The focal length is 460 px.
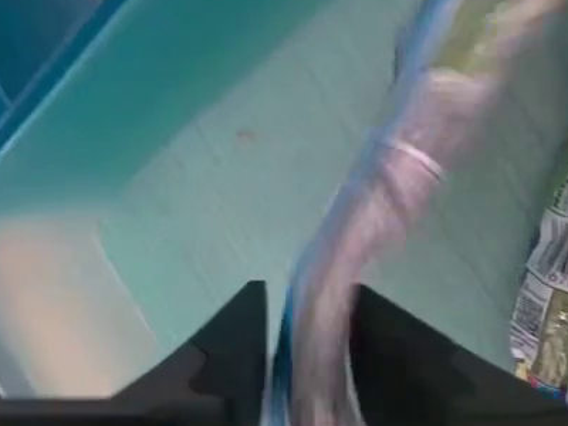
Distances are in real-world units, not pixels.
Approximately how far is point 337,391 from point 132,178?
0.138 meters

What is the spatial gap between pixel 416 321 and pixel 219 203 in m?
0.114

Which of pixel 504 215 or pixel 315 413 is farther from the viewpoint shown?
pixel 504 215

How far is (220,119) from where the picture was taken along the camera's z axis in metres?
0.172

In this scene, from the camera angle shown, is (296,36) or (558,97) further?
(296,36)

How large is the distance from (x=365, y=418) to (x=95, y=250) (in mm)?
155

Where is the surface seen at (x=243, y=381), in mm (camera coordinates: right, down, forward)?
(-6, 23, 61)

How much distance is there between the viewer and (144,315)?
20.8 centimetres

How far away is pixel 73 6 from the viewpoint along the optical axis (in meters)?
0.191

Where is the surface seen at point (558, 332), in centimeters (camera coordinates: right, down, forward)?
(7.2, 3.1, 12.1)

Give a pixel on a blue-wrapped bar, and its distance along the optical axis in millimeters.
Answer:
[384, 223], 90 millimeters

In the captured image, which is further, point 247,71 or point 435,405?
point 247,71

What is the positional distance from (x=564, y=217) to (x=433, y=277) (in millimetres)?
44

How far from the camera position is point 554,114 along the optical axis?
0.131 meters

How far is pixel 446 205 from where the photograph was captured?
0.481 ft

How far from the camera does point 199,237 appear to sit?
0.187 meters

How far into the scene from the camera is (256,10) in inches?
6.06

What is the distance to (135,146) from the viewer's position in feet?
0.599
